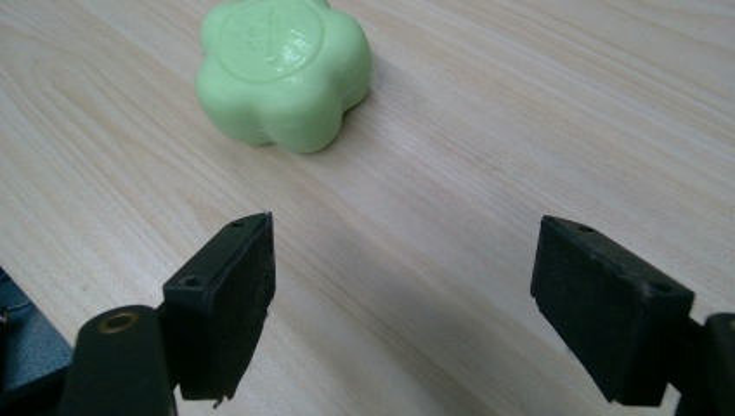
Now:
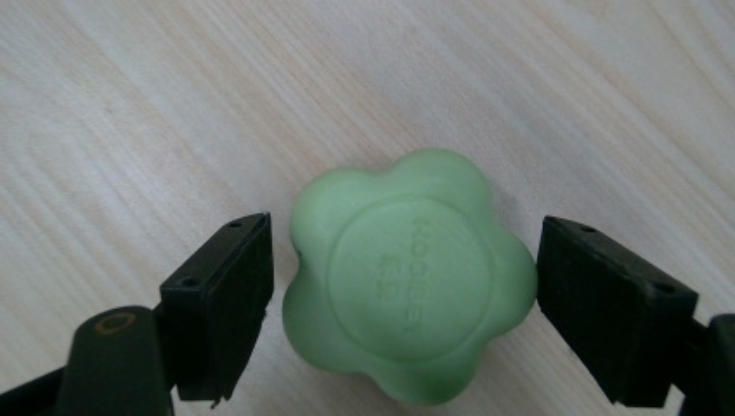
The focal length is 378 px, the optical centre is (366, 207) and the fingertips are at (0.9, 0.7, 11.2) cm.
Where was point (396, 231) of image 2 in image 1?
[257, 14]
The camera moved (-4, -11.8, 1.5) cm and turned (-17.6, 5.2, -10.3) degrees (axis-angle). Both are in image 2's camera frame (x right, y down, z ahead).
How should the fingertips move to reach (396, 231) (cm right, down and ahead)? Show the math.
Same point in image 1: (257, 14)
Lens distortion: small
Without the rotation = (257, 14) rotated by (17.6, -5.2, 10.3) degrees = (244, -204)
Disparity in y = -204 - 231 = -435 px
Pixels from centre = -204 - 207 = -411 px
Depth = (focal length · move down - pixels from centre · move ahead) / disparity = (378 · (-11.8) - (-411) · 1.5) / (-435) = (-4460.4 - (-616.5)) / (-435) = -3843.9 / (-435) = 8.8 cm
Right of the camera = (x - centre x) · depth / focal length = (396 - 366) · 8.8 / 378 = 0.7 cm
Down from the camera = (y - centre y) · depth / focal length = (231 - 207) · 8.8 / 378 = 0.6 cm
From the fingertips = (right, down, depth) - fingertips = (0.7, 0.6, 8.8) - (0.9, 0.7, 11.2) = (-0.2, -0.1, -2.4) cm
Is that point where the fingertips would close? yes
